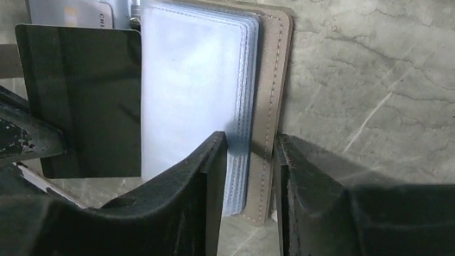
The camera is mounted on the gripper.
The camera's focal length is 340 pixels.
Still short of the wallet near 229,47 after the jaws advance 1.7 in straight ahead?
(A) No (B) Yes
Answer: A
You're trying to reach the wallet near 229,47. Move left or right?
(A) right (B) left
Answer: B
